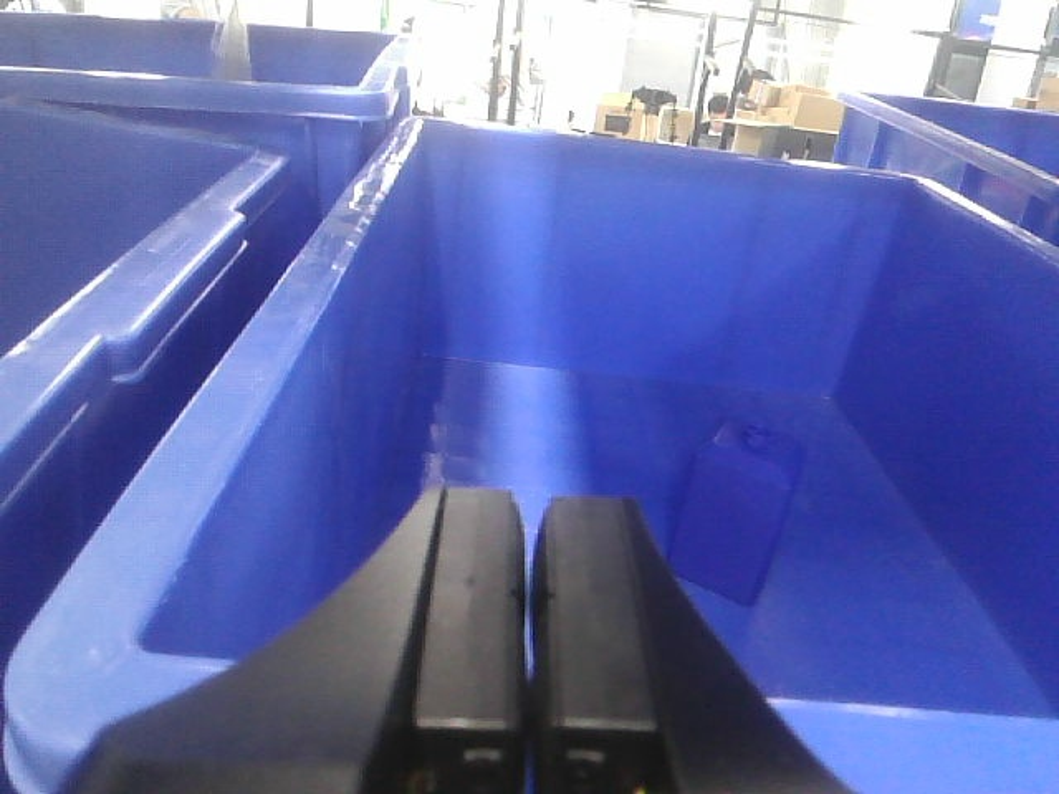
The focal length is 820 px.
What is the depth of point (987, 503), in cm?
42.2
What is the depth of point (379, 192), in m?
0.363
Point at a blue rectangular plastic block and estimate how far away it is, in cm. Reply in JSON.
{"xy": [745, 472], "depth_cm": 37.0}
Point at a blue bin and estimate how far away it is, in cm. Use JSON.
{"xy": [538, 315], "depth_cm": 58.2}
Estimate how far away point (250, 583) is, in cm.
18.3
